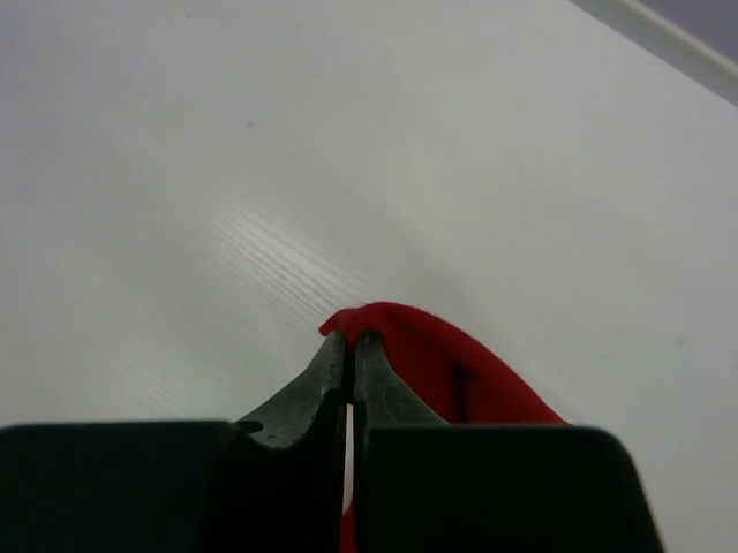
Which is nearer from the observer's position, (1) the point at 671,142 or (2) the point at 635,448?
(2) the point at 635,448

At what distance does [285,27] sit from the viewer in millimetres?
366

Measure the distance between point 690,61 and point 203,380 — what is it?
468mm

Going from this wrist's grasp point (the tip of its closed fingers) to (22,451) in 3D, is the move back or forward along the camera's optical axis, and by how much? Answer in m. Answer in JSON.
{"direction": "back", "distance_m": 0.116}

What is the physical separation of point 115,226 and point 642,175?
0.408m

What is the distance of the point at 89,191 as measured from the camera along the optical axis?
342 millimetres

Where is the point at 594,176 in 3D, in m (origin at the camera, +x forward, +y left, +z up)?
(0.354, -0.175, 0.081)

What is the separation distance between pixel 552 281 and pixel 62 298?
0.363m

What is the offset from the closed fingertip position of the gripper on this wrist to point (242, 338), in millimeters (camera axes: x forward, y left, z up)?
(180, 88, -23)

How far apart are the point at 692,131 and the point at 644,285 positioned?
13.5cm

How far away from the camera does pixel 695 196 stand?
1.162 ft

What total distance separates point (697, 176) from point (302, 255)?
31.6 centimetres

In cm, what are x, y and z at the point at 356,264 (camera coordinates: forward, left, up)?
(33.9, 1.1, 1.1)

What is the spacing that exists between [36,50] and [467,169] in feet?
1.161

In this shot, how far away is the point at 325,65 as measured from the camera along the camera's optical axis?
362mm

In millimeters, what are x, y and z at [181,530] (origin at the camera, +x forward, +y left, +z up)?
(29, 12, -16)

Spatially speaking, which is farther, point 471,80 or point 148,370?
point 471,80

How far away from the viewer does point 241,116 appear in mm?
354

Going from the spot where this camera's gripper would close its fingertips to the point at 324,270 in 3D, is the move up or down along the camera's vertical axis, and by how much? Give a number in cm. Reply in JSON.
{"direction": "up", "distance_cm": 2.6}

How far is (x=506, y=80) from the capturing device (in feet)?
1.196

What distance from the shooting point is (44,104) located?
35.1 cm

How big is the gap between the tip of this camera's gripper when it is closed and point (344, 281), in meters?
0.189

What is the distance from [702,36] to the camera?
0.375 meters

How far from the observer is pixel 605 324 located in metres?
0.338
